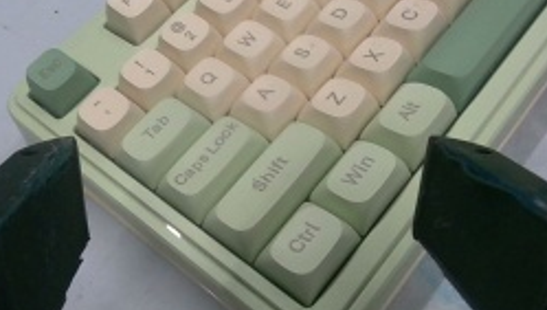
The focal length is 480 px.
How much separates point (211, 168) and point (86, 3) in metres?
0.152

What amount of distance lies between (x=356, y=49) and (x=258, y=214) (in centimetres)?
6.1

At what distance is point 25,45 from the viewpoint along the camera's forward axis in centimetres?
22.7

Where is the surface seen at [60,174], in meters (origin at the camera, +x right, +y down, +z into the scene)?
(-0.042, 0.004, 0.090)

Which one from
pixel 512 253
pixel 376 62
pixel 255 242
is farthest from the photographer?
pixel 376 62

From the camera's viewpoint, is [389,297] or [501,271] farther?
[389,297]

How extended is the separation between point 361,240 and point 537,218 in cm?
5.2

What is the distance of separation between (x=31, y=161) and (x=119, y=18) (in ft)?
0.301

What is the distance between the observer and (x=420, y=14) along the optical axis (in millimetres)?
152

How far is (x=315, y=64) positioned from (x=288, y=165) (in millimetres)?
36

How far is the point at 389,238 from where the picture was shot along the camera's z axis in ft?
0.402

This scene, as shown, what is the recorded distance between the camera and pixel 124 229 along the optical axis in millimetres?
161

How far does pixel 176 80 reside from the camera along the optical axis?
0.504ft

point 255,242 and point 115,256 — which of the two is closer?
point 255,242

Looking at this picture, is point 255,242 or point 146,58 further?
point 146,58

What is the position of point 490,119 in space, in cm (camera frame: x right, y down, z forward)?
(6.0, -0.9, 14.0)

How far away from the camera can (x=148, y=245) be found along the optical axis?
0.155 meters

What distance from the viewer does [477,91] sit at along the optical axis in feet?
0.477

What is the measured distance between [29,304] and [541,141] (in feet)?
0.493

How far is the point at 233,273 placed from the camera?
121mm

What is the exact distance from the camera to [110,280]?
150 mm

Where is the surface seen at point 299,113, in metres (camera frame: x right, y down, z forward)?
(0.007, -0.012, 0.144)

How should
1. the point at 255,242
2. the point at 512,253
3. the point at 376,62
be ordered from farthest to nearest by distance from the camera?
the point at 376,62 → the point at 255,242 → the point at 512,253
